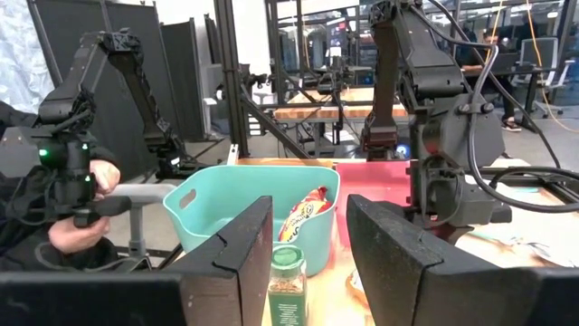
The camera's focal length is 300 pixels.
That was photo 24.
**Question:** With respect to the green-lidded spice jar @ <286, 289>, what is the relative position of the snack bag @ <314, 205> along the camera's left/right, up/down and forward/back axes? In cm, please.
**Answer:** 4 right, 7 up, 14 forward

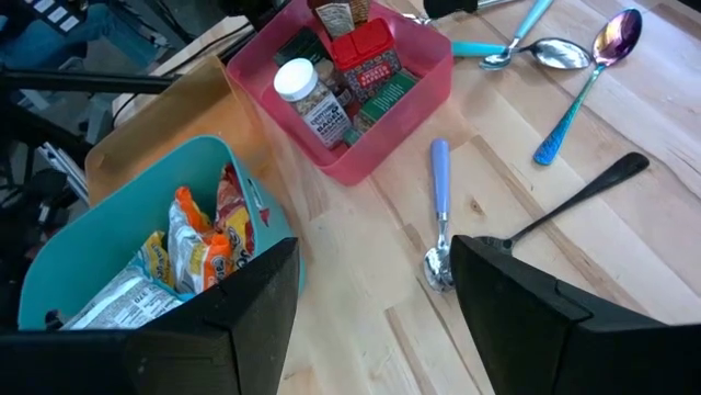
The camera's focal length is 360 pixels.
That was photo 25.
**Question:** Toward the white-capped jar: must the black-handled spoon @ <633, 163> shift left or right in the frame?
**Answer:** left

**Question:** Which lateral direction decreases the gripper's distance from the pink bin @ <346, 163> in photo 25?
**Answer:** left

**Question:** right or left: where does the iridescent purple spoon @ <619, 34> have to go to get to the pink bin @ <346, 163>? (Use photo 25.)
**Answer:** left

